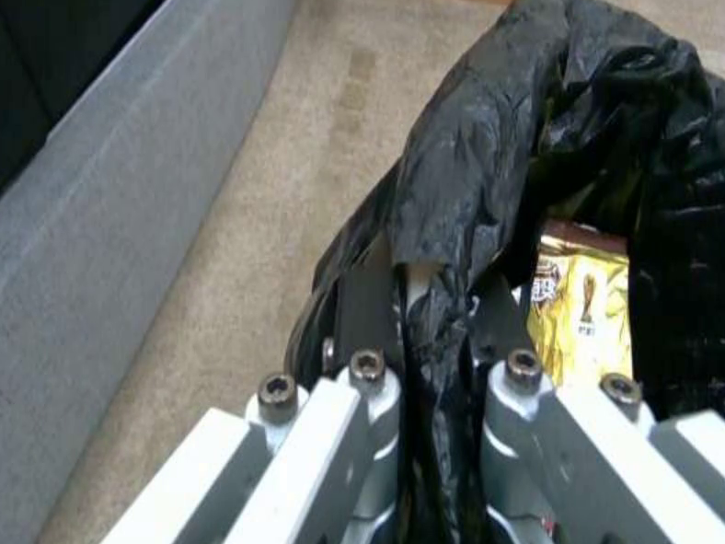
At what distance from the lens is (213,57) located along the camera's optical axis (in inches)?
20.85

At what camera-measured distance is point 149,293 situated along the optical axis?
0.48 m

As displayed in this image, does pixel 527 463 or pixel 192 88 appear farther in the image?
pixel 192 88

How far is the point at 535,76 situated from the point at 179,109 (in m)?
0.43

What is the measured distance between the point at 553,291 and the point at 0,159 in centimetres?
37.4

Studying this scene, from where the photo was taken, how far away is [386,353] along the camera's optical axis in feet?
0.32

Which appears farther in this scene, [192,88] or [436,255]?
[192,88]

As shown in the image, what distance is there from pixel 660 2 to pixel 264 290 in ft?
3.19

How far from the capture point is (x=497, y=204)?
4.55 inches

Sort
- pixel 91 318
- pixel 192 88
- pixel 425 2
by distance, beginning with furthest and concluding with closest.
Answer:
pixel 425 2 → pixel 192 88 → pixel 91 318

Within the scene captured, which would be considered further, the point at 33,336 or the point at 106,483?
the point at 106,483

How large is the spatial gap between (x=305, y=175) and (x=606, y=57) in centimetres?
51.0

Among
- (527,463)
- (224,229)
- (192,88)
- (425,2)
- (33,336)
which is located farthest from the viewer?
(425,2)

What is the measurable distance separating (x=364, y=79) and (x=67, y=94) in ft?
1.53

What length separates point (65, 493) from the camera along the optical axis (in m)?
0.41

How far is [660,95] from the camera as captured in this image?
0.16 meters

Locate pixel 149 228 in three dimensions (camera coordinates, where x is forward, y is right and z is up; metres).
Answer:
(0.458, -0.214, 0.033)

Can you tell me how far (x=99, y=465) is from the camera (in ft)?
1.37

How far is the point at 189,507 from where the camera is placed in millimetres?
69

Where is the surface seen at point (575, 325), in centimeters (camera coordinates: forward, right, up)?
(22.0, 10.6, -2.0)

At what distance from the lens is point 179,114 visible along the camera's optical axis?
0.48 m

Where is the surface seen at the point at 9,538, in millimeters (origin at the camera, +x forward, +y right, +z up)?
(346, -265, -150)

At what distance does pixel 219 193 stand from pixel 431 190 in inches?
21.05
